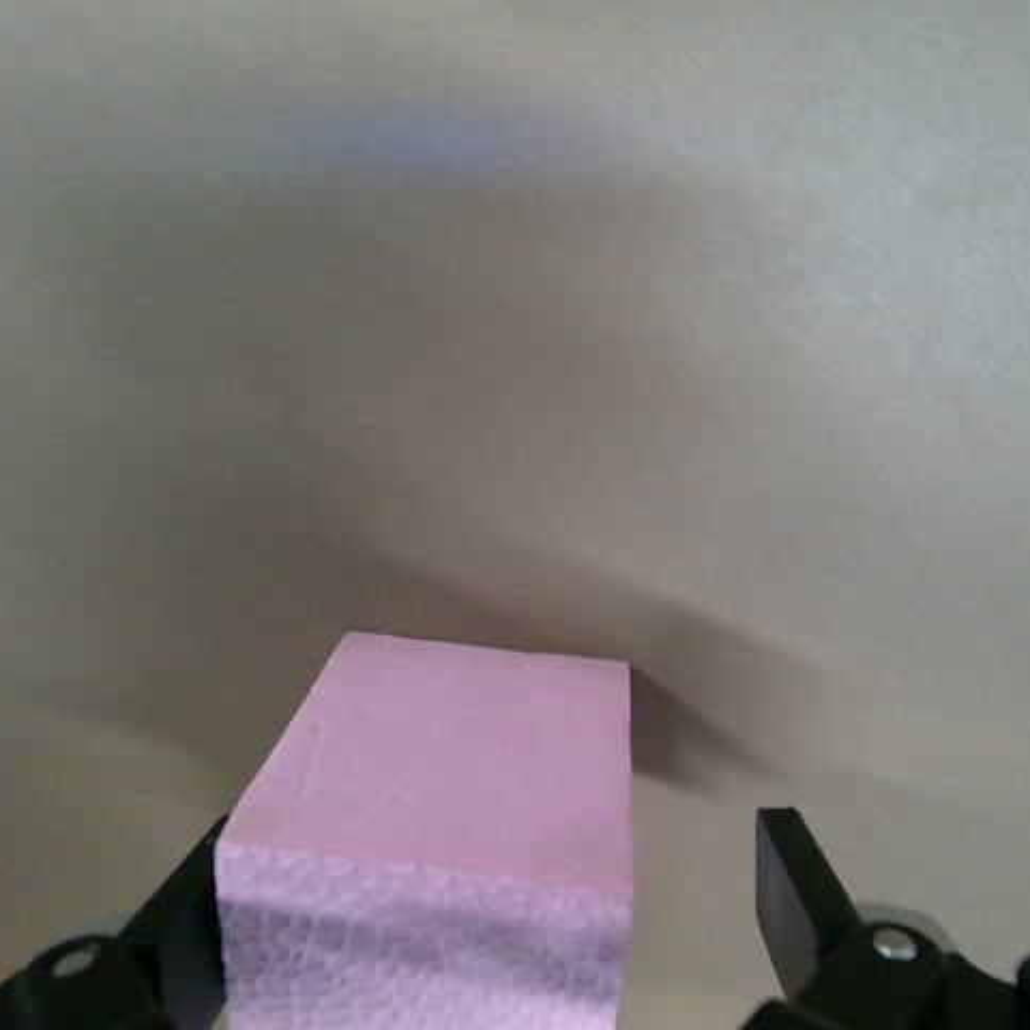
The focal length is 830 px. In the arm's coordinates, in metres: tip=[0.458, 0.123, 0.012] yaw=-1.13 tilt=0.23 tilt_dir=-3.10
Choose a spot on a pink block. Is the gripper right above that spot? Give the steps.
Pink block: pixel (423, 852)
Where the gripper would land: (514, 820)
Error right in the picture ≈ -0.007 m
Error up in the picture ≈ 0.028 m (measured in the arm's xy plane; from this camera angle, the point appears below the landing spot)
Picture right, in the arm's axes = (cos(yaw), sin(yaw)) = (cos(-1.13), sin(-1.13)) = (0.427, -0.904)
Picture up, in the arm's axes = (-sin(yaw), cos(yaw)) = (0.904, 0.427)
Move = error right × picture right + error up × picture up = -0.007 × (0.427, -0.904) + 0.028 × (0.904, 0.427) = (0.022, 0.018) m
Target = tip + move = (0.458, 0.123) + (0.022, 0.018) = (0.480, 0.141) m
Distance to move = √(0.022² + 0.018²) = 0.028 m
Lined up (within 0.02 m)? 0.028 ≥ 0.02, so no
